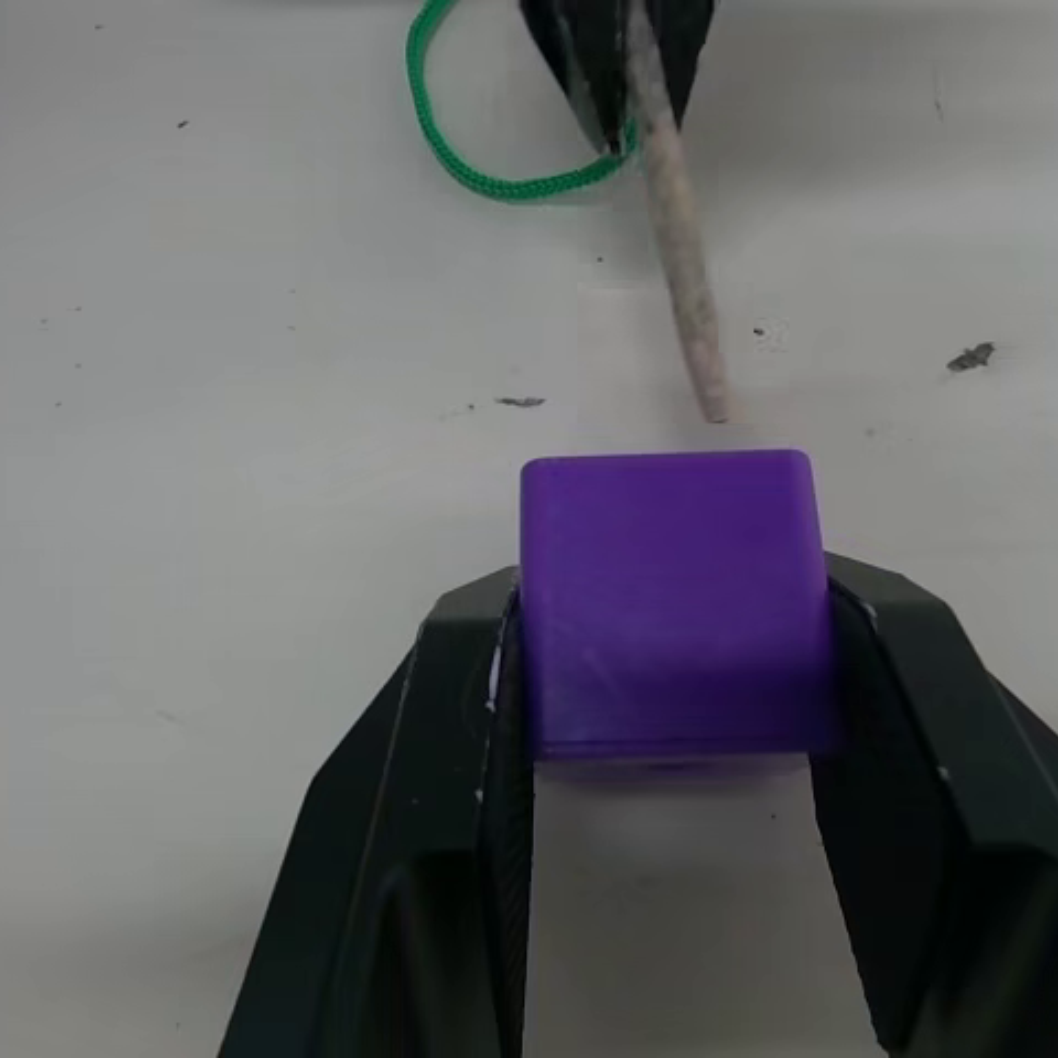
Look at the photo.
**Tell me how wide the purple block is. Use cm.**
approx. 2.8 centimeters

